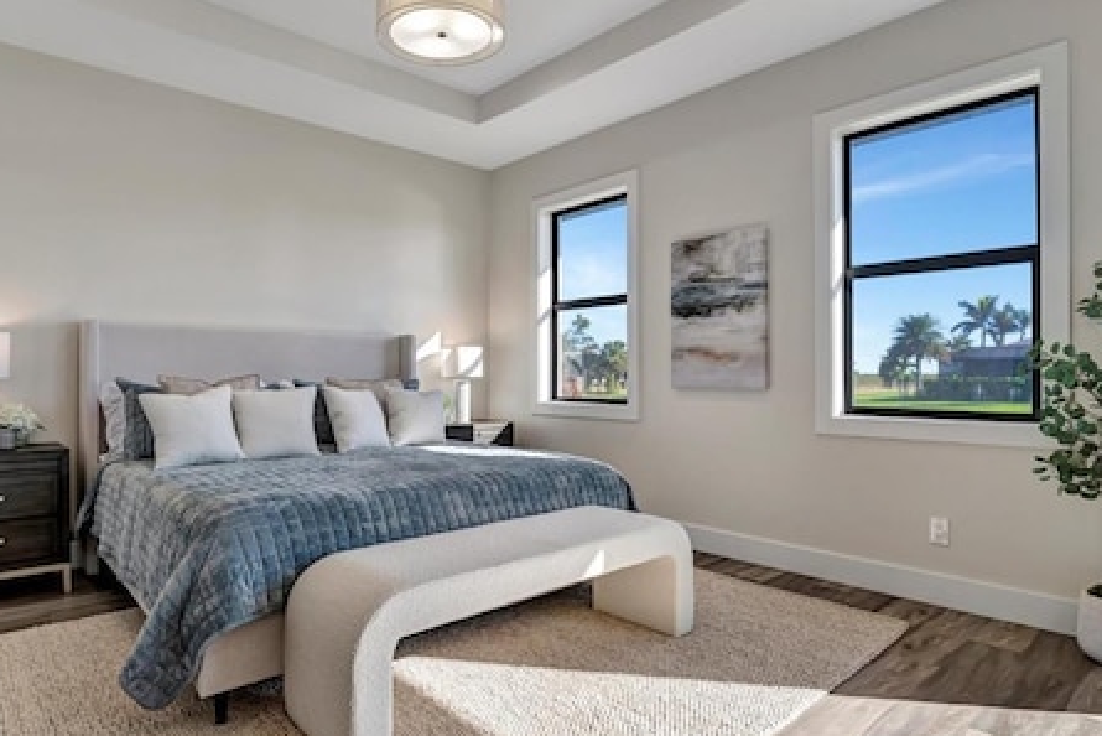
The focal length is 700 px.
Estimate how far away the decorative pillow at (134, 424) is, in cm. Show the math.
Opposite edges: (128, 379), (128, 460)
Real size ≈ 40.6 cm
Apparent size = 460 - 379 = 81 px
Depth = focal length · real size / apparent size = 700 · 40.6 / 81 = 350.9 cm
